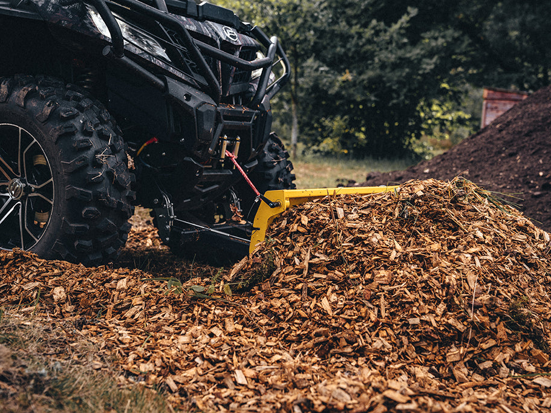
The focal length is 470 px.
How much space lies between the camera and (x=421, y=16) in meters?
12.9

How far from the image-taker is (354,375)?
6.25 ft

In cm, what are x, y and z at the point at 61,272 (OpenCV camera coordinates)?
(-114, 35, 253)

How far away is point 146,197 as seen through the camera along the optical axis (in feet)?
10.3

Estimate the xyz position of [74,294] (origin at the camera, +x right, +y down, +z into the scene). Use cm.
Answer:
(-102, 45, 240)

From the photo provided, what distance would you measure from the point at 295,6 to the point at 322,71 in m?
1.68

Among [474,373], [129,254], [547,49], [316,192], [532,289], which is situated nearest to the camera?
[474,373]

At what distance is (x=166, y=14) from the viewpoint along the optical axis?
8.85ft

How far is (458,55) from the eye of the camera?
12861mm

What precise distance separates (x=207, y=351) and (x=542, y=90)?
9.20m

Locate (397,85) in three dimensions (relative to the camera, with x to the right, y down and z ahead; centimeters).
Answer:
(306, -303, 1167)

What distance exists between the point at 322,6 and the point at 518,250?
400 inches

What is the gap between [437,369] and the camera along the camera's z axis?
78.8 inches

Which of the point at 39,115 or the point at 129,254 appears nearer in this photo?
the point at 39,115

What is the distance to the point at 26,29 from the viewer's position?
9.30 feet

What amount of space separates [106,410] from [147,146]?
1.72m

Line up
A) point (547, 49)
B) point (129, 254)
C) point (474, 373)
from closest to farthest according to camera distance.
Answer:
point (474, 373) → point (129, 254) → point (547, 49)

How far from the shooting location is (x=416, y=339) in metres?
2.10

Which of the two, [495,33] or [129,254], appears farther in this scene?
[495,33]

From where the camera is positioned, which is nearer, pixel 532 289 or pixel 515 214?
pixel 532 289

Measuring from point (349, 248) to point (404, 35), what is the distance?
11340mm

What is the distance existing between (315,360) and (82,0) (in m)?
2.22

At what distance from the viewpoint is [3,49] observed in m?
2.93
